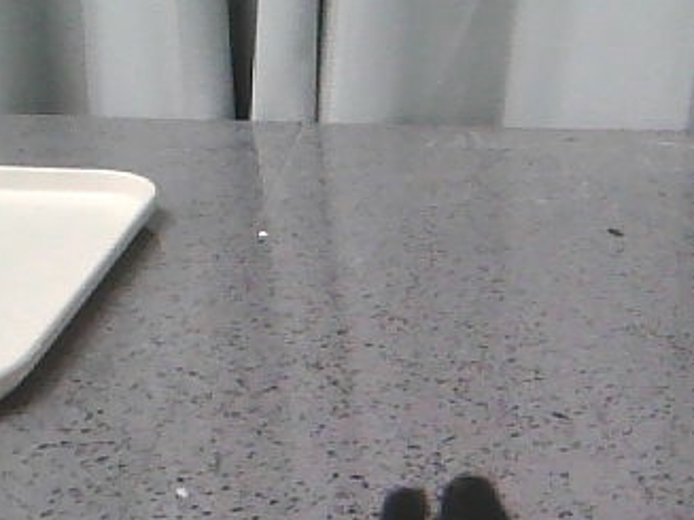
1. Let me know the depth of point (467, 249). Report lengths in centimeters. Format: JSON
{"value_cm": 46}
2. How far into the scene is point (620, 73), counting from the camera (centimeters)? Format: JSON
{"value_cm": 65}
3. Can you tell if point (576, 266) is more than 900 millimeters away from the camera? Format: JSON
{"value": false}
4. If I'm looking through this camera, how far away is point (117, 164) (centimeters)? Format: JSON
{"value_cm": 58}
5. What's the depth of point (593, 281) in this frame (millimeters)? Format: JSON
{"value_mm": 424}
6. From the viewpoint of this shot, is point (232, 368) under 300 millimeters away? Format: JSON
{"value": false}
